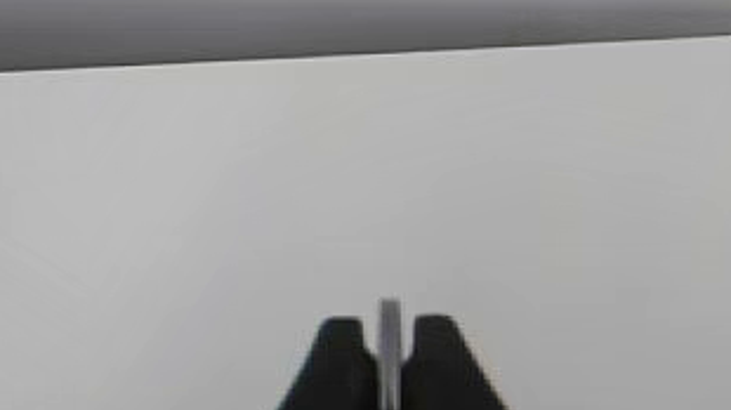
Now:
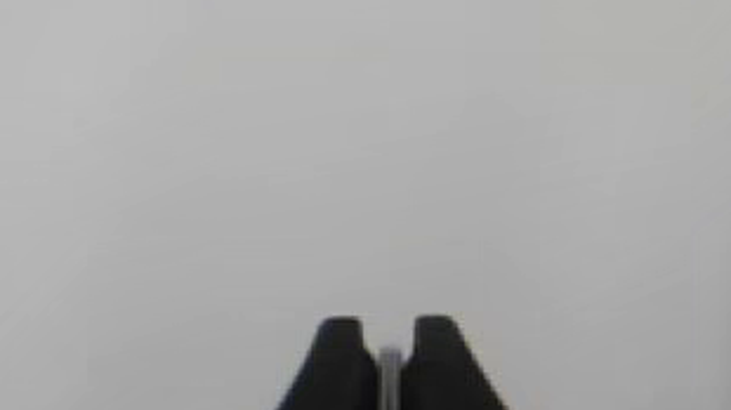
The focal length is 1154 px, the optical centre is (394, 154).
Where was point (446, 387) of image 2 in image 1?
on the gripper
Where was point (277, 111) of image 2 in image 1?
[355, 225]
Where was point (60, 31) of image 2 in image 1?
[162, 147]
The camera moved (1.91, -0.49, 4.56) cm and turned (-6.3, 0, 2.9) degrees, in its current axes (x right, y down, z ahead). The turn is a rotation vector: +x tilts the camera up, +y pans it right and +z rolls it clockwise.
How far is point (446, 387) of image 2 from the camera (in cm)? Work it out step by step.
Same point in image 1: it moves with the camera, so can't triangulate
Depth by eye: about 10.0 cm
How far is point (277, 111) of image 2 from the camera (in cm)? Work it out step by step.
Same point in image 1: (355, 225)
Lens distortion: small
Without the rotation = (355, 225) rotated by (6.3, 0, -2.9) degrees = (355, 100)
Parallax in x = 355 - 277 = 78 px
Pixels from centre = 355 - 394 = -39 px
Depth = (focal length * move right - pixels from centre * move ahead) / parallax = (1154 * 1.91 - (-39) * 4.56) / 78 = (2204.14 - (-177.84)) / 78 = 2381.98 / 78 = 30.5 cm
